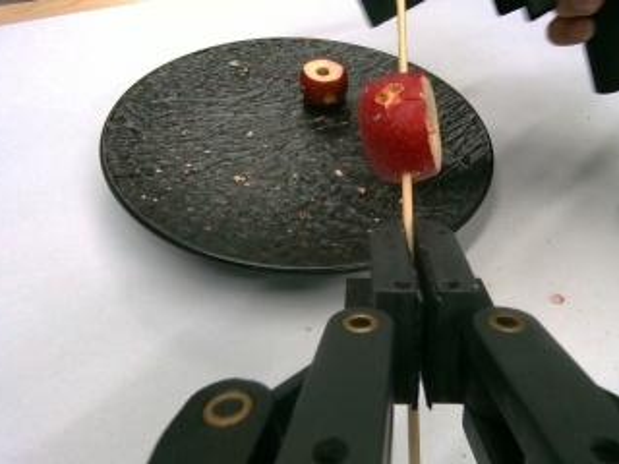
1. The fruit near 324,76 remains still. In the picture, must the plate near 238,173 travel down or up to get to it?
up
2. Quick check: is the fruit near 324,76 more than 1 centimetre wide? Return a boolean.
true
